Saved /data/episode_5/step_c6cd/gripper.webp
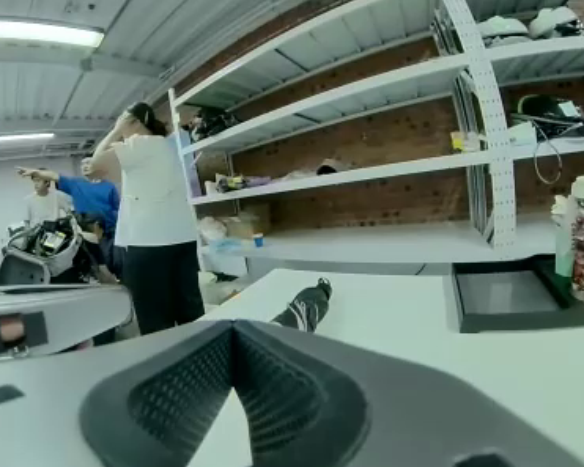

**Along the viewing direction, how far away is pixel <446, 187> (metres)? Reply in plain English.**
Its depth is about 1.52 m.

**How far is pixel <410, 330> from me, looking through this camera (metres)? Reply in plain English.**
Pixel <410, 330> sits about 0.39 m away.

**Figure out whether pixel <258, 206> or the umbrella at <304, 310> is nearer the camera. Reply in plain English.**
The umbrella at <304, 310>, it seems.

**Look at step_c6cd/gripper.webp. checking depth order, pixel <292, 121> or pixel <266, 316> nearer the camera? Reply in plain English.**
Pixel <266, 316> is nearer.

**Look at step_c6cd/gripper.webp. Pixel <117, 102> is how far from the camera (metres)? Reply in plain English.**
Its depth is about 2.85 m.

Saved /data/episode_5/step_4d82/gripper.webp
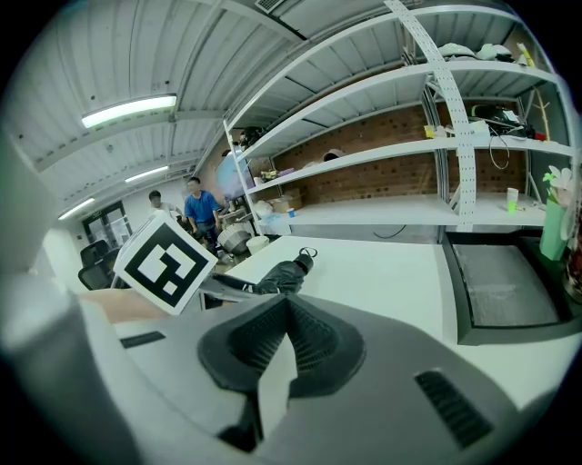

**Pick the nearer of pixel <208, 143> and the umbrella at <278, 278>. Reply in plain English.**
The umbrella at <278, 278> is in front.

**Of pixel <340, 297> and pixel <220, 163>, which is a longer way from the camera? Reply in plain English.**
Pixel <220, 163> is deeper.

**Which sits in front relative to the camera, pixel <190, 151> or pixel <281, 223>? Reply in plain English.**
Pixel <281, 223> is in front.

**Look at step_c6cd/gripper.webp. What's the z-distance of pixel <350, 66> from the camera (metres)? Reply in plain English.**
About 1.53 m.

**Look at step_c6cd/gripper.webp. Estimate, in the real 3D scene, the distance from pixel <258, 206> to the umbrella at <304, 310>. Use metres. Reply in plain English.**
I'd say 1.65 m.

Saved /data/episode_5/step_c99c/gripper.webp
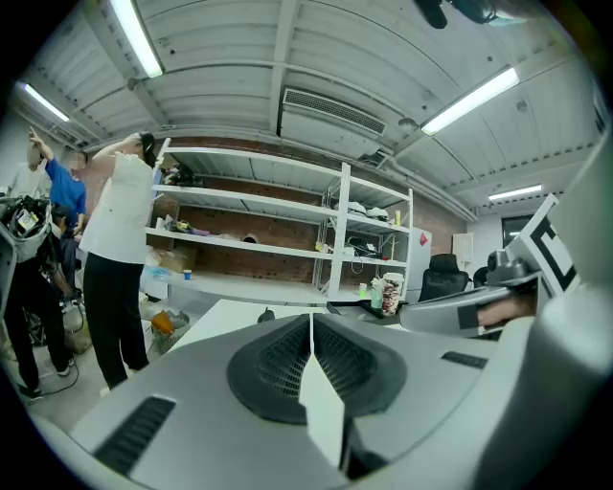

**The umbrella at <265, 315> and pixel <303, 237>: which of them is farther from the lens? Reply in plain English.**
Pixel <303, 237> is further away.

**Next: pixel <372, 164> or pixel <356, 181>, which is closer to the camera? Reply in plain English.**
I'd say pixel <356, 181>.

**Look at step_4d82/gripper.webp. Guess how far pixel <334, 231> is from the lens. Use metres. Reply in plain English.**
Close to 1.71 m.

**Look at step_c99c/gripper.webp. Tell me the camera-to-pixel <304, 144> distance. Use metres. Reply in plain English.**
About 1.84 m from the camera.

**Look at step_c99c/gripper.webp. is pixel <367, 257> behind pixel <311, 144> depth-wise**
no

